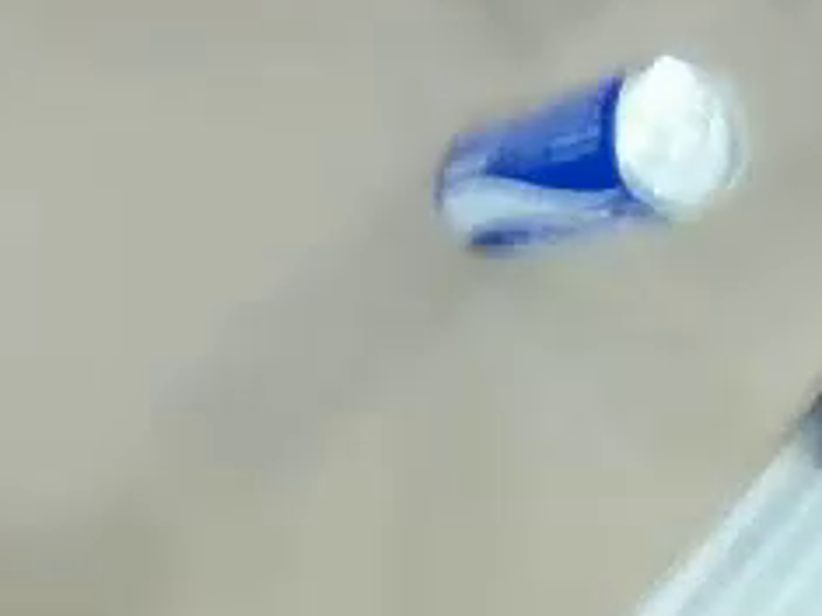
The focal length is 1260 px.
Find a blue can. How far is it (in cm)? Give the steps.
Position in the image: (592, 159)
Endpoints: (565, 96), (613, 224)
Apparent size = √((613 - 565)² + (224 - 96)²) = 137 px
True size ≈ 4.7 cm
Distance = focal length · true size / apparent size = 1260 · 4.7 / 137 = 43.2 cm
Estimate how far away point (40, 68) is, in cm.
44.3
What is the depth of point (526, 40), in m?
0.51
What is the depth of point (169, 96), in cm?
46.0
